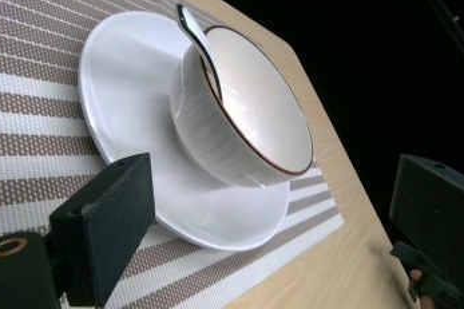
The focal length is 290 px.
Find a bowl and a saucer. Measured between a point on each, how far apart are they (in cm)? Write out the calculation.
Bowl: pixel (244, 138), depth ≈ 15.2 cm
Saucer: pixel (226, 217), depth ≈ 20.8 cm
Difference across the image ≈ 5.6 cm
Depth difference = 20.8 − 15.2 = 5.6 cm
Straight-line distance = √(difference across the image² + depth difference²) = √(5.6² + 5.6²) = 7.9 cm
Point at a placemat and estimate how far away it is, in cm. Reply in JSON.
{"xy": [34, 158], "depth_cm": 13.8}
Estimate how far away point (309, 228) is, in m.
0.313
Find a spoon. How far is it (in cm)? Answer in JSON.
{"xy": [189, 24], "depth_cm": 13.5}
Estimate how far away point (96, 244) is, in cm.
6.3
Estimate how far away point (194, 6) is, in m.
0.349
